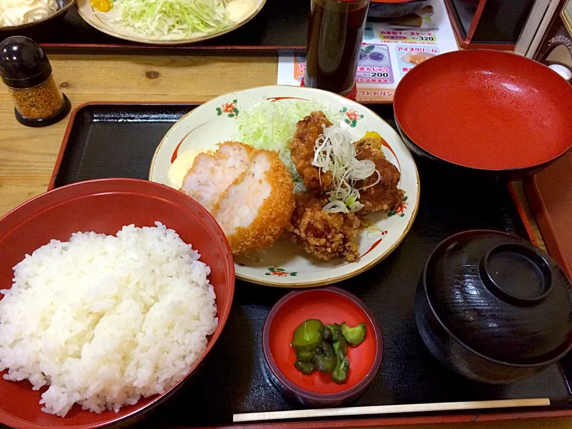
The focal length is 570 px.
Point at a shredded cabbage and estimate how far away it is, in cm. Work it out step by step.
Pixel: (277, 128)
Endpoints: (236, 131), (338, 121)
Span in pixels = √((338 - 236)² + (131 - 121)²) = 102 px
True span ≈ 9.4 cm
Distance = focal length × true span / span in pixels = 570 × 9.4 / 102 = 52.5 cm
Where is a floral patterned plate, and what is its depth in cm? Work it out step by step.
Pixel: (287, 252)
Endpoints: (182, 119), (397, 243)
Span in pixels = √((397 - 182)² + (243 - 119)²) = 248 px
True span ≈ 21.2 cm
Distance = focal length × true span / span in pixels = 570 × 21.2 / 248 = 48.7 cm
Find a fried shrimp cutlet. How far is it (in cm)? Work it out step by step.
Pixel: (256, 204)
Endpoints: (236, 254), (277, 155)
Span in pixels = √((277 - 236)² + (254 - 155)²) = 107 px
True span ≈ 8.3 cm
Distance = focal length × true span / span in pixels = 570 × 8.3 / 107 = 44.2 cm
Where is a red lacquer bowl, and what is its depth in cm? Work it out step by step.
Pixel: (326, 313)
Endpoints: (286, 295), (355, 397)
Span in pixels = √((355 - 286)² + (397 - 295)²) = 123 px
True span ≈ 8.6 cm
Distance = focal length × true span / span in pixels = 570 × 8.6 / 123 = 39.9 cm
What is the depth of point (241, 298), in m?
0.441
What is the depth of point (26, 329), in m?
0.372
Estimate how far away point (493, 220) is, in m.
0.496
